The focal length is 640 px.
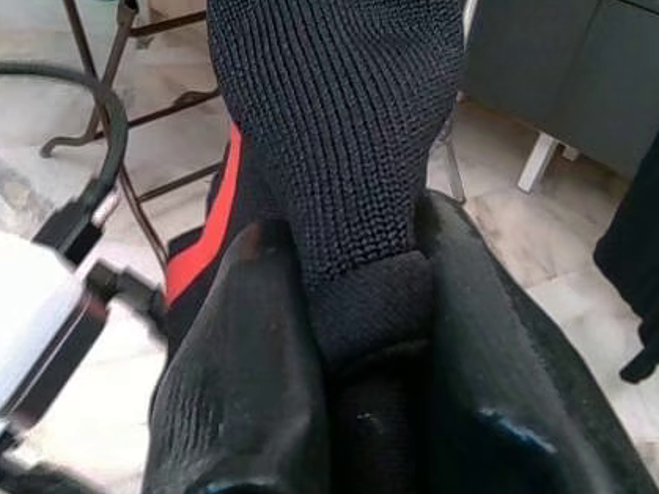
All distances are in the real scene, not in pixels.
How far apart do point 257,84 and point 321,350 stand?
0.035 meters

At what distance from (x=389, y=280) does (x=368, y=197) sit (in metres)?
0.010

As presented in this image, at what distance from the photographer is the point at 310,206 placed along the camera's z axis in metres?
0.071

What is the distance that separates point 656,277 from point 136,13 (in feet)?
3.187

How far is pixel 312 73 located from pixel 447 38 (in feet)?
0.069

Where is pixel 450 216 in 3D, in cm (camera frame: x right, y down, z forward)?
(1.5, -0.4, 7.9)

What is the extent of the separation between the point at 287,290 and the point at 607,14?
133.6 cm

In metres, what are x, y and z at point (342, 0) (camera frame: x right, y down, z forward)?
(0.001, -0.031, 0.083)

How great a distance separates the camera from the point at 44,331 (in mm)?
208

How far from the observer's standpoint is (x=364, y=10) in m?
0.083

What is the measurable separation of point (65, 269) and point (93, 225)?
0.090 ft

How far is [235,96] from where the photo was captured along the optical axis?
8.1 cm

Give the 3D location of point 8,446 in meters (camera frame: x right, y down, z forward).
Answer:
(-0.107, 0.066, 0.201)

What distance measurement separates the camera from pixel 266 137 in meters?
0.077

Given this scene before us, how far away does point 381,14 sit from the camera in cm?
8.4

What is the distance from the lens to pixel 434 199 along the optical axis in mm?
82

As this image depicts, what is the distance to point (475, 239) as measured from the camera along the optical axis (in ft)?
0.250

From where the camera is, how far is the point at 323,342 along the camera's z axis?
0.209 feet
